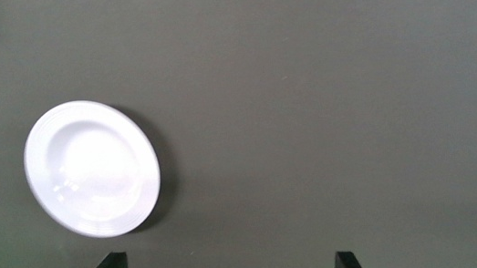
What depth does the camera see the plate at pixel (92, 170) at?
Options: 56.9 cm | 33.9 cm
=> 56.9 cm
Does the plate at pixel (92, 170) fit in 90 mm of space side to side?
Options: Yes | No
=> No
